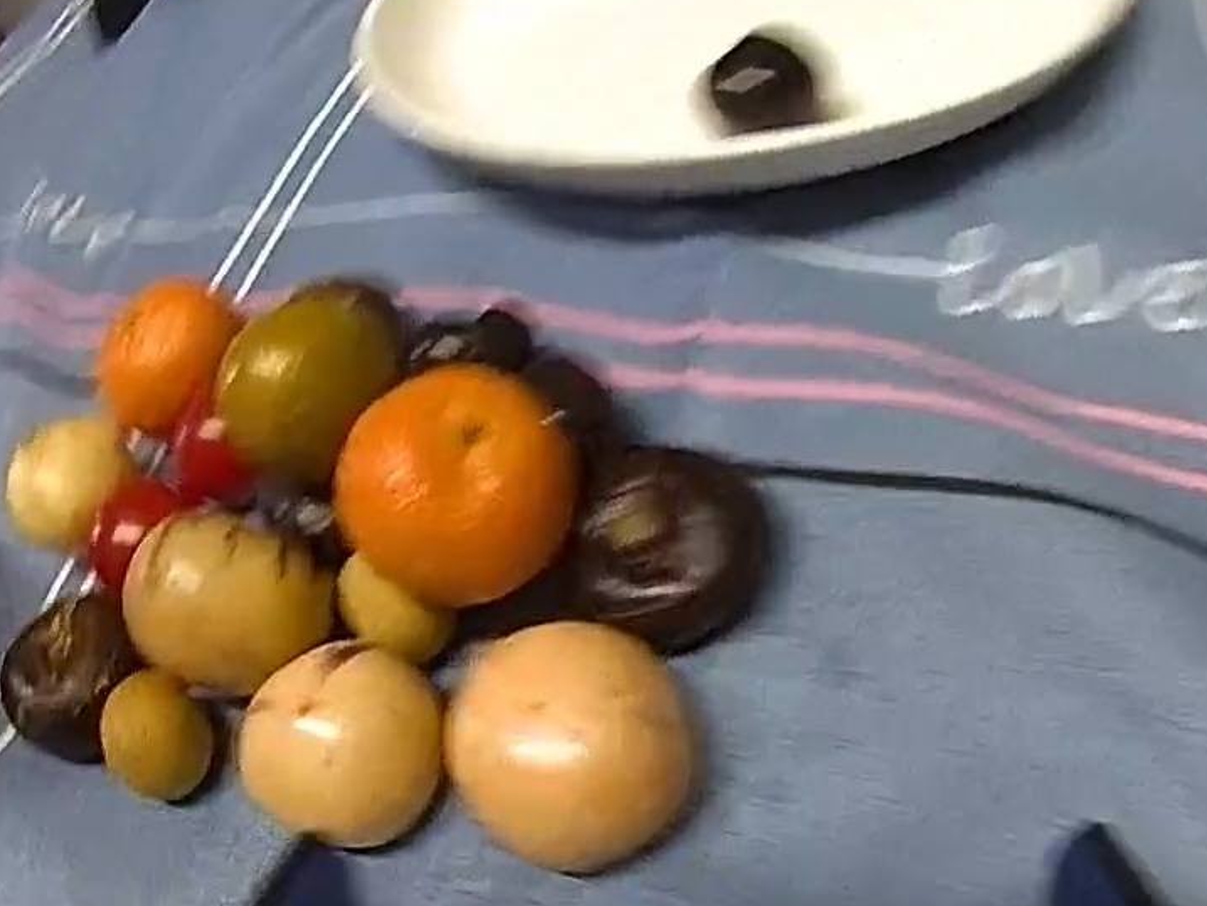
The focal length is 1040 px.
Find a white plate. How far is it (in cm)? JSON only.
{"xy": [547, 39], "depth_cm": 32.7}
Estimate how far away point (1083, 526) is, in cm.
19.3
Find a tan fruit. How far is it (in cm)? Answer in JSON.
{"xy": [342, 731], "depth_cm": 17.9}
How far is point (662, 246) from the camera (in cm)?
26.4
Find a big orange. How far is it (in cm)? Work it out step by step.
Position in the image: (453, 495)
Edges: (376, 568), (543, 401)
Size in the image = sqrt((543 - 376)^2 + (568 - 401)^2) = 236 px
Physical size: about 4.4 cm
Distance = focal length * physical size / size in the image = 1040 * 4.4 / 236 = 19.4 cm
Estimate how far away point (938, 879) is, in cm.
16.7
